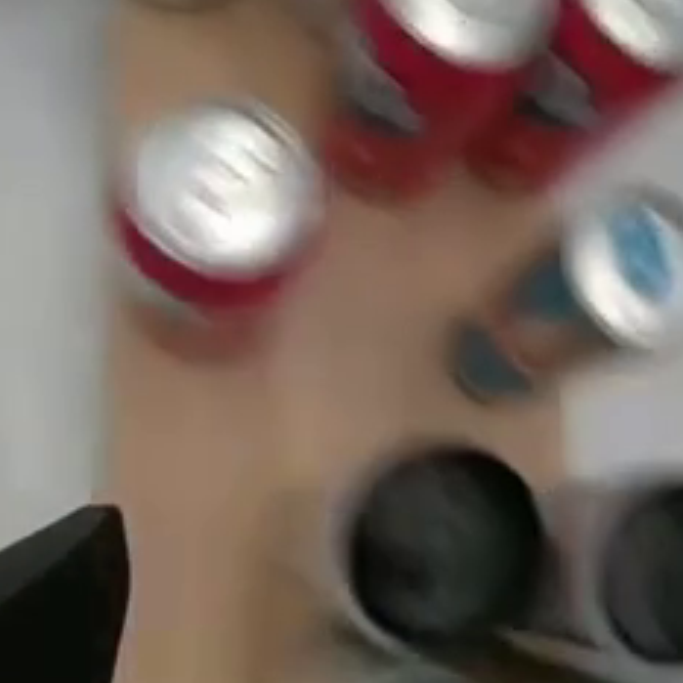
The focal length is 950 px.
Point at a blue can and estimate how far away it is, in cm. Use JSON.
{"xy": [611, 294], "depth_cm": 28.5}
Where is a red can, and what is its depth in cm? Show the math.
Location: (218, 192)
Endpoints: (123, 180), (293, 265)
Size in the image = √((293 − 123)² + (265 − 180)²) = 190 px
Physical size ≈ 5.3 cm
Distance = focal length × physical size / size in the image = 950 × 5.3 / 190 = 26.5 cm
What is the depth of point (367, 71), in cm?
31.8
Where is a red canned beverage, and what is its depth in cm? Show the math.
Location: (452, 7)
Endpoints: (351, 23), (516, 85)
Size in the image = √((516 − 351)² + (85 − 23)²) = 176 px
Physical size ≈ 5.9 cm
Distance = focal length × physical size / size in the image = 950 × 5.9 / 176 = 31.8 cm
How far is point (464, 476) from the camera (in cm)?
24.6
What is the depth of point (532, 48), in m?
0.304
